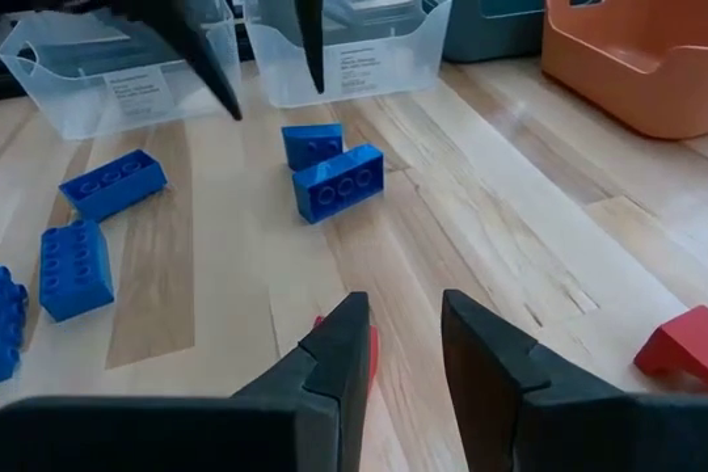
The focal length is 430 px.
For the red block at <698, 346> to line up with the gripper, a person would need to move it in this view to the left.
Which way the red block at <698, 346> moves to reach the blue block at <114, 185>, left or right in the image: left.
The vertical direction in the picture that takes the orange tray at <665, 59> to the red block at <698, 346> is down.
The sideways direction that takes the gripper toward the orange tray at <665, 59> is right.
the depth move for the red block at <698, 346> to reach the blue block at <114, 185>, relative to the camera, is farther
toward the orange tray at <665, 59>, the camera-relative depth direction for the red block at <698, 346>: farther
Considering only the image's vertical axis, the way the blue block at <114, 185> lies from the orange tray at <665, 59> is down.
